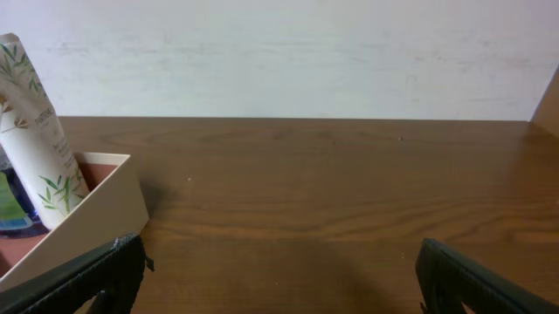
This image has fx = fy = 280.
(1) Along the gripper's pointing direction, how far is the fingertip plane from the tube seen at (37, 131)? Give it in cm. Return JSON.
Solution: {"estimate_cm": 16.4}
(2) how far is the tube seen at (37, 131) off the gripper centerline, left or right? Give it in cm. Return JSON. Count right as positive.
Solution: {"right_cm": -21.6}
